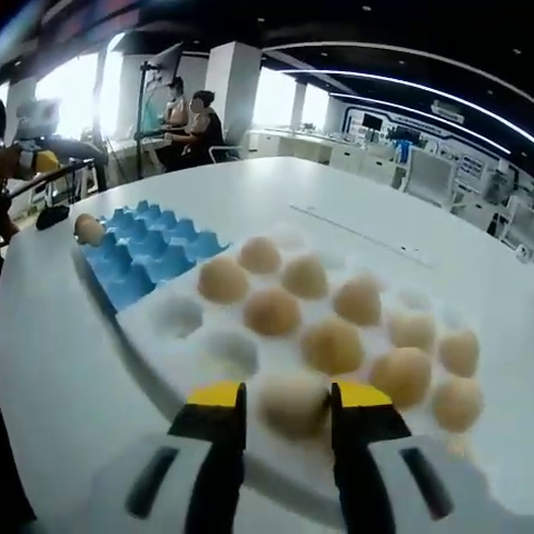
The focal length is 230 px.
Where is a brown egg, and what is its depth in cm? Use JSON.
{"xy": [223, 284], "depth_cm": 18.3}
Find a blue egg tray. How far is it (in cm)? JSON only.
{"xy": [148, 247], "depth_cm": 23.6}
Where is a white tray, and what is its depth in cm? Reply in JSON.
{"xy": [193, 342], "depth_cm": 14.6}
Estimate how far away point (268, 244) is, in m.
0.225
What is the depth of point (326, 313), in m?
0.183
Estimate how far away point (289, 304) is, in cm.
17.4
